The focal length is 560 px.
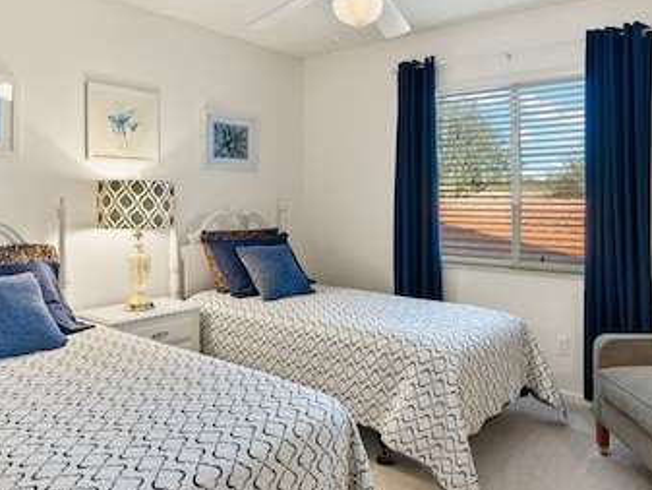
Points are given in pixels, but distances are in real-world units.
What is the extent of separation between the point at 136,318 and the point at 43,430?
4.89ft

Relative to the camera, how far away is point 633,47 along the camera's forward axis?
3.08 m

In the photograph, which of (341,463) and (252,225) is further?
(252,225)

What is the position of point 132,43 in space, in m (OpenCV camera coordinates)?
(-1.22, -1.29, 3.55)

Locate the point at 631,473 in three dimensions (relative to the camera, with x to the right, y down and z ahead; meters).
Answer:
(1.47, 1.08, 2.70)

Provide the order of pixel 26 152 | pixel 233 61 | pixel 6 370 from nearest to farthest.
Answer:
pixel 6 370 → pixel 26 152 → pixel 233 61

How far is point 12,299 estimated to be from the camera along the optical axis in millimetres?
2495

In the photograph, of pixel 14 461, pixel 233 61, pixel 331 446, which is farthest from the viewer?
pixel 233 61

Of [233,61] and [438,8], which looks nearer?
[438,8]

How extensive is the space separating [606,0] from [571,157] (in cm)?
96

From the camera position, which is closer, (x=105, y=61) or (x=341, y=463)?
(x=341, y=463)

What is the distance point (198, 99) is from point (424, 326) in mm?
2292

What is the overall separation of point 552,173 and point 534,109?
440 mm

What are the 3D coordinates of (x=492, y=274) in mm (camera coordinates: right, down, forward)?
(1157, 191, 3850)

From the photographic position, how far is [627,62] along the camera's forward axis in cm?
311

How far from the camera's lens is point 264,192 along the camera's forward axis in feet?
14.9

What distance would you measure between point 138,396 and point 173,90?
246 centimetres

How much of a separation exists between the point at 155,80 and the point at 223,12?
2.08 feet

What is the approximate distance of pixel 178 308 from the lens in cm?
339

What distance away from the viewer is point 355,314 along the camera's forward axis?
3.19m

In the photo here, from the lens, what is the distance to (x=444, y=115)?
4008mm

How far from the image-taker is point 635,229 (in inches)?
124

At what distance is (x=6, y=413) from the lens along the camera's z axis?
181 cm
